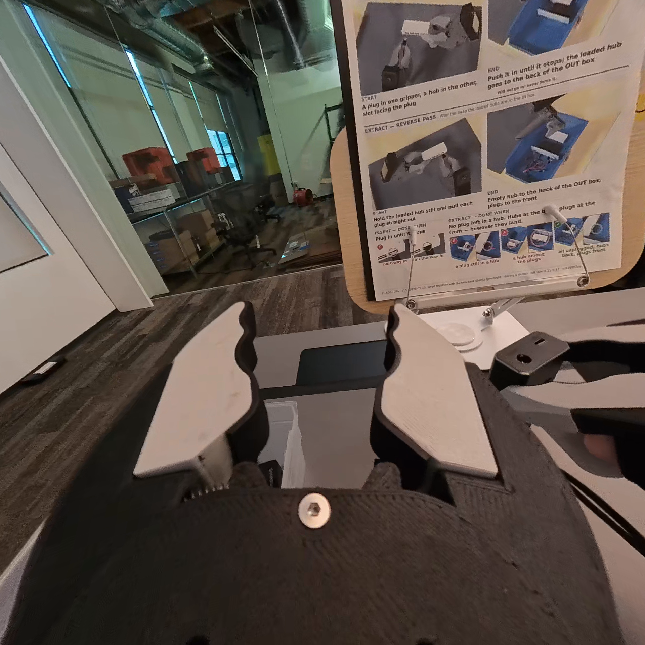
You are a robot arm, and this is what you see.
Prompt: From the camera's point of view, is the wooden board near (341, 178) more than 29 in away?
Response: nope

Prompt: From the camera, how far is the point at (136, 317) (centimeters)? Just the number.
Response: 279.7

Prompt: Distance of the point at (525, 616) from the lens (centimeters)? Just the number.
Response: 3.9

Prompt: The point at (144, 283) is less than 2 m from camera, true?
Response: nope

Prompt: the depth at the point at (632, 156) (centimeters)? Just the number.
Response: 28.9

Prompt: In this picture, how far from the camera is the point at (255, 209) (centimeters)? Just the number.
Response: 333.6

